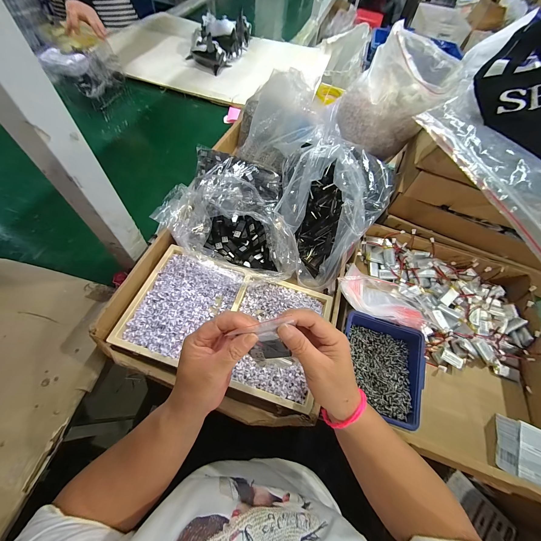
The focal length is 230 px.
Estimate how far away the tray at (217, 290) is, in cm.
39.5
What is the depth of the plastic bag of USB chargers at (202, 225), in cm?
43.8
